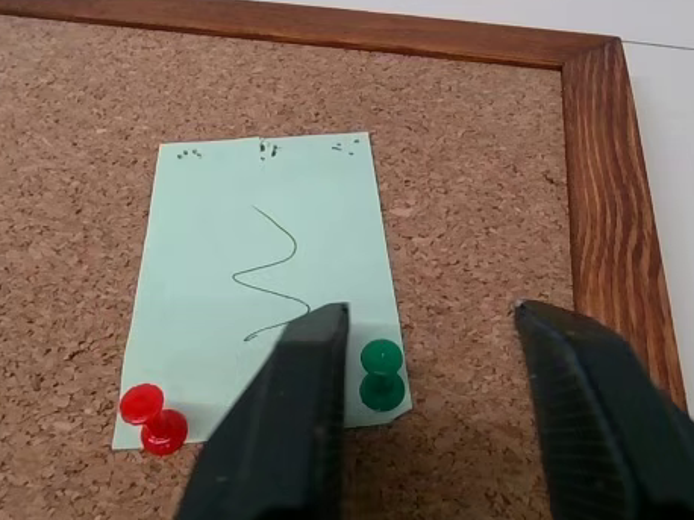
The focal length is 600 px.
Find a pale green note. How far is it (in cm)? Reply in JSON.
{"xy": [284, 206], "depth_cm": 13.2}
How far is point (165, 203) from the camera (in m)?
0.13
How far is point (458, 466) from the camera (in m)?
0.10
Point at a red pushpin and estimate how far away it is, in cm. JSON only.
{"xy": [143, 404], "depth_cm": 9.0}
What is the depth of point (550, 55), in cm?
16.9
